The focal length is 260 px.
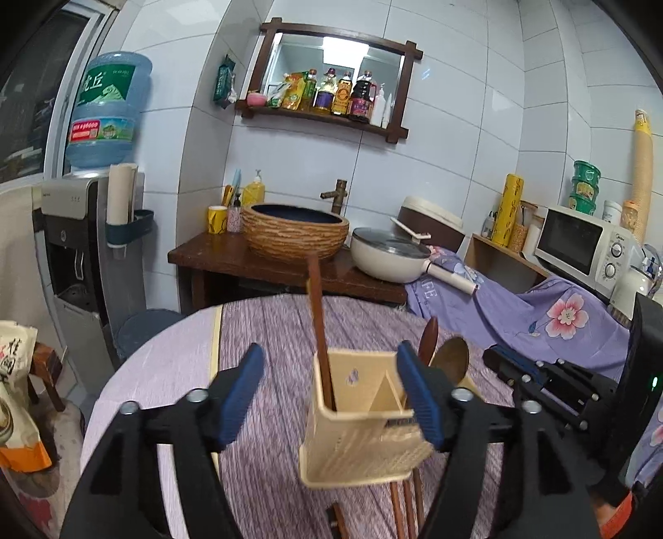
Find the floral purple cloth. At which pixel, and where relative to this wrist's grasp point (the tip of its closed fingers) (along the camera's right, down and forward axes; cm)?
[539, 315], offset (70.6, 8.9, 51.2)

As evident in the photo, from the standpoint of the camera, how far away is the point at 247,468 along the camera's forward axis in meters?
0.214

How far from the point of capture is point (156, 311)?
80.2 centimetres

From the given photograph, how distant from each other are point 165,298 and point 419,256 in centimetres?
93.8

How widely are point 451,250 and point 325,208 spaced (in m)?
0.590

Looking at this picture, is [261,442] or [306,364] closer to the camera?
[261,442]

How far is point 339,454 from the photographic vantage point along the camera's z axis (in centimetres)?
17.5

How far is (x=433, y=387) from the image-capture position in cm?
8.1

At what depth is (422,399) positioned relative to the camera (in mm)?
80

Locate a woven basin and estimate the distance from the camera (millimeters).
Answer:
(294, 234), 739 millimeters

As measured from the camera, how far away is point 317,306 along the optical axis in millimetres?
186

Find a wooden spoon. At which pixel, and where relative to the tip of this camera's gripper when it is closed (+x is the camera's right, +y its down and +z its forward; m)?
[452, 357], offset (0.114, 0.038, 0.082)

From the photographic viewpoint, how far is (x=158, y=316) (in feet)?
2.558

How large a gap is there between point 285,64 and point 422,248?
1.048 meters

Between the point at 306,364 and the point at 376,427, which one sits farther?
the point at 306,364

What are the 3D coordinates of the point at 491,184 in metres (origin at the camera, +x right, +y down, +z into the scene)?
(0.856, -0.508, 1.097)

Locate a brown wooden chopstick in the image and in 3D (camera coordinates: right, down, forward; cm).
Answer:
(319,328), at (-0.9, 3.6, 18.7)

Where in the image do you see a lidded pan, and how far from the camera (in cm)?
[390, 257], 75.7 cm

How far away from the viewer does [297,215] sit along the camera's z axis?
1.055 metres

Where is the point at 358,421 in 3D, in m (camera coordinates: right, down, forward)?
(0.018, 0.096, 0.152)

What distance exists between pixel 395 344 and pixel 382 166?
866 mm

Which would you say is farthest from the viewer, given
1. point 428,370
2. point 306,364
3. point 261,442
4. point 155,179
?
point 155,179

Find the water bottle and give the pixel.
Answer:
[108,108]
